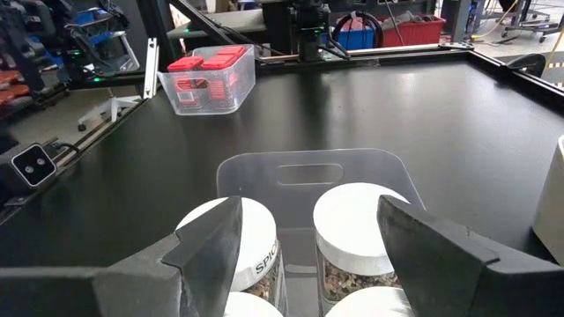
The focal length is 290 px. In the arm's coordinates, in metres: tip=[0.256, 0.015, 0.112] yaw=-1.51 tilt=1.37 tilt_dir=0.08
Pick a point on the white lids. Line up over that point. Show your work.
White lids: at (353, 226)
Going straight down, the gripper lands at: (315, 234)
Gap right in the image ≈ 0.016 m
Gap up in the image ≈ 0.002 m
Image right, in the arm's axes = (cos(yaw), sin(yaw)) = (cos(-1.51), sin(-1.51)) = (0.061, -0.998)
Image up, in the arm's axes = (-sin(yaw), cos(yaw)) = (0.998, 0.061)
Move = gap right × image right + gap up × image up = 0.016 × (0.061, -0.998) + 0.002 × (0.998, 0.061) = (0.003, -0.016) m
Target = tip + move = (0.256, 0.015) + (0.003, -0.016) = (0.259, -0.001) m
Distance to move = √(0.003² + (-0.016)²) = 0.016 m
Lined up before the move (within 0.02 m)? 0.016 < 0.02, so yes
